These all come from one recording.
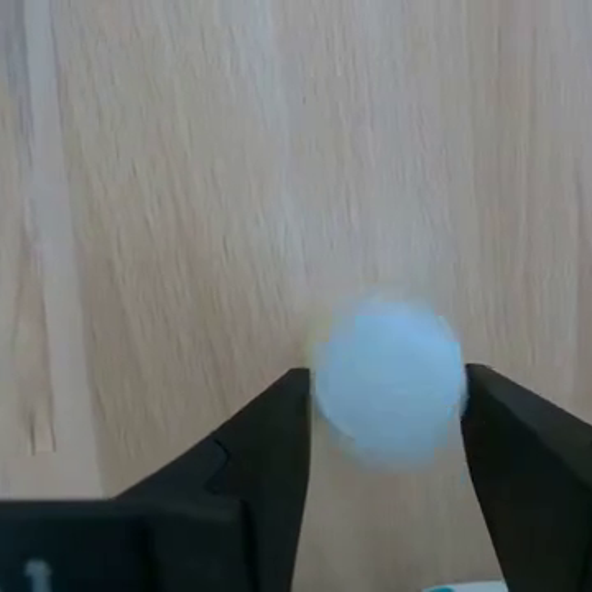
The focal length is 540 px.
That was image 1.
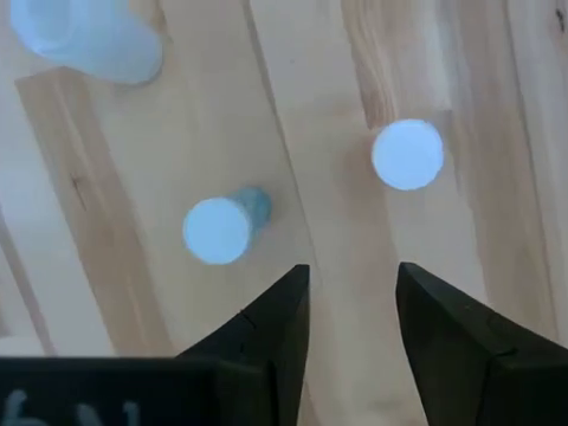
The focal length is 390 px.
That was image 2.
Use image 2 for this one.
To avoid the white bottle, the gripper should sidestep right.
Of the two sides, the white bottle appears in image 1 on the right.
